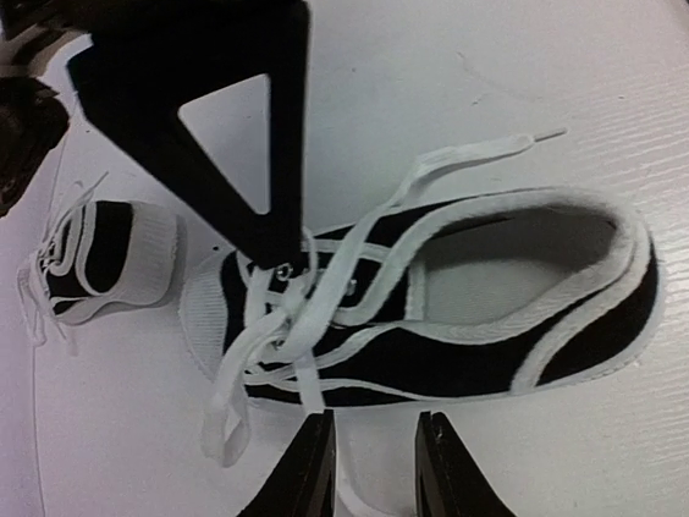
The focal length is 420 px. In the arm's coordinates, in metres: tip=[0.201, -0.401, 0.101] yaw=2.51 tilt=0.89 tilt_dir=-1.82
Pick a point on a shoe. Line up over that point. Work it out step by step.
Shoe: at (522, 291)
Spot straight below the gripper: (472, 396)
Offset right in the picture ≈ 0.030 m
Offset up in the picture ≈ 0.043 m
Picture right, in the arm's axes = (cos(yaw), sin(yaw)) = (cos(2.51), sin(2.51)) = (-0.807, 0.590)
Picture up, in the arm's axes = (-sin(yaw), cos(yaw)) = (-0.590, -0.807)
Move = offset right · picture right + offset up · picture up = 0.030 · (-0.807, 0.590) + 0.043 · (-0.590, -0.807) = (-0.050, -0.017) m
Goal = tip + move = (0.201, -0.401) + (-0.050, -0.017) = (0.151, -0.418) m
Distance to move = √((-0.050)² + (-0.017)²) = 0.053 m
Lined up to begin with (within 0.02 m)? 0.053 ≥ 0.02, so no
